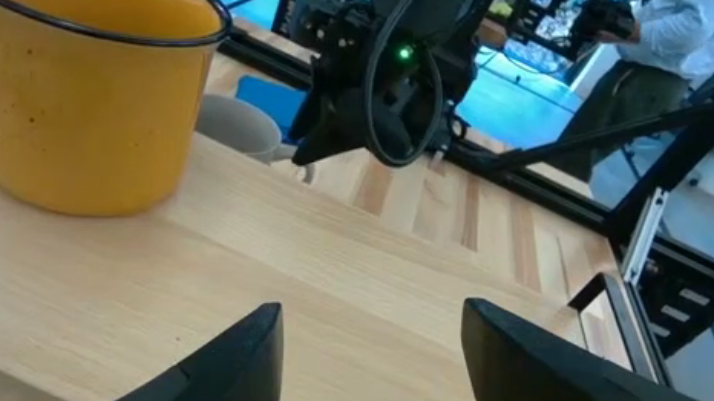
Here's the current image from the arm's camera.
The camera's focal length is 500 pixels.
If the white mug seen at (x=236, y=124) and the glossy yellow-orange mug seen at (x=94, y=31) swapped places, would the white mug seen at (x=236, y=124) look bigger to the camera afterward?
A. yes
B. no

A. yes

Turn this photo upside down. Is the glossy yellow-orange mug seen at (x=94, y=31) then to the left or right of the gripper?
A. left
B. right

B. right

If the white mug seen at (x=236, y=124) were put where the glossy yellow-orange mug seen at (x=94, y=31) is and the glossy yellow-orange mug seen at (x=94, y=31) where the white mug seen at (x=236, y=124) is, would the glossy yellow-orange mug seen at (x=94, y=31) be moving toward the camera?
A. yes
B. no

B. no

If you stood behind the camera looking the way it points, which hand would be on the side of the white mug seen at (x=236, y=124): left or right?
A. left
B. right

A. left

